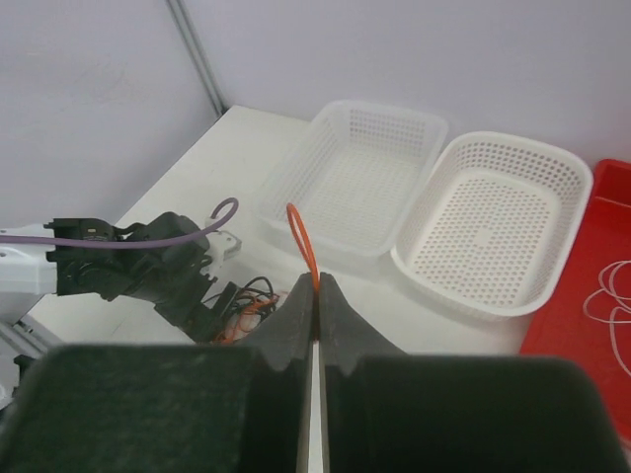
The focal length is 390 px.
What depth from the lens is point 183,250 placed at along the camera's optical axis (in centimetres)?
47.3

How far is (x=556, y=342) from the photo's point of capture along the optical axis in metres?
0.554

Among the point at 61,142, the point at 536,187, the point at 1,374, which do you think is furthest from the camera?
the point at 61,142

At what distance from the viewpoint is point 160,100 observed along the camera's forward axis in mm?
940

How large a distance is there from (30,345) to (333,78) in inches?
31.37

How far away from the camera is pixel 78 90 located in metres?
0.771

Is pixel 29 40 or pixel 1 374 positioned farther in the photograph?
pixel 29 40

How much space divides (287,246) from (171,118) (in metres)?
0.507

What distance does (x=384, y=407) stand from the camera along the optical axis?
0.031 m

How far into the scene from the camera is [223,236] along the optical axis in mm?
562

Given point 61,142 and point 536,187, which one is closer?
point 536,187

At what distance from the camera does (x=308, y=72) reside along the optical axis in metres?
0.848

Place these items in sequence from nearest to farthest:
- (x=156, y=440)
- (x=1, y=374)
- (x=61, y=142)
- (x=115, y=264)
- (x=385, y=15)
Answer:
1. (x=156, y=440)
2. (x=115, y=264)
3. (x=1, y=374)
4. (x=385, y=15)
5. (x=61, y=142)

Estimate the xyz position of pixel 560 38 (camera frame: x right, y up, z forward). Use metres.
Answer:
(0.356, 0.289, 0.556)

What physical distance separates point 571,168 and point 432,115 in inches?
10.35

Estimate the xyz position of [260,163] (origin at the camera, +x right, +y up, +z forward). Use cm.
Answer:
(-13.0, 17.1, 90.7)

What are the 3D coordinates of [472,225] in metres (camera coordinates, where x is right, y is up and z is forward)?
(0.286, 0.020, 0.700)

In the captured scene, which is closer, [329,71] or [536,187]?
[536,187]

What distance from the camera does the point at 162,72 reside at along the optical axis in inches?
36.25

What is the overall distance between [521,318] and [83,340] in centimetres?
75.6

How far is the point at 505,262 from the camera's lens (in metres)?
0.646

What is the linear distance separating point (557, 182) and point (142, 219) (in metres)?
0.844

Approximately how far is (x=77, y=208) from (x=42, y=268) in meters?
0.529
